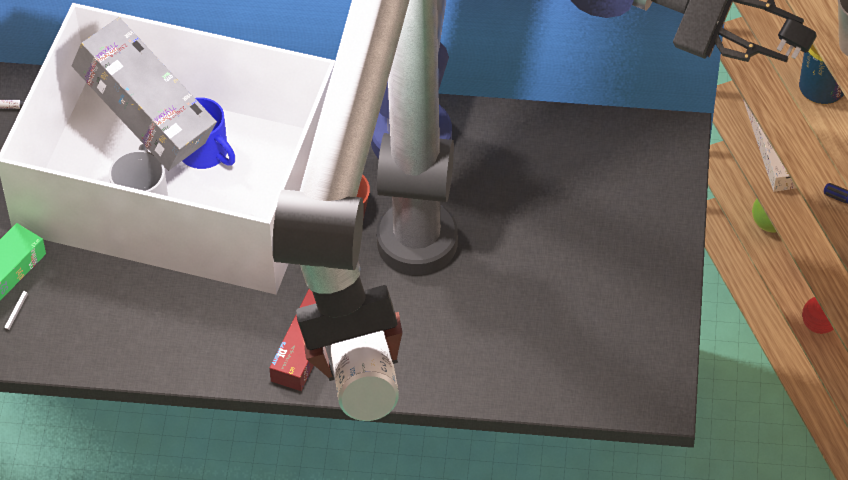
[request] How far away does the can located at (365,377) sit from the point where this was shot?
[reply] Around 3.3 meters
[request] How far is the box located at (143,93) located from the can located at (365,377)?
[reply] Around 0.7 meters
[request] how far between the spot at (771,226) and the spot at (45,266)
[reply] Around 1.4 meters
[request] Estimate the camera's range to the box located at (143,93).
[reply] Around 3.8 meters
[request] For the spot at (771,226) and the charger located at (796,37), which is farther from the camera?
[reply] The spot at (771,226)
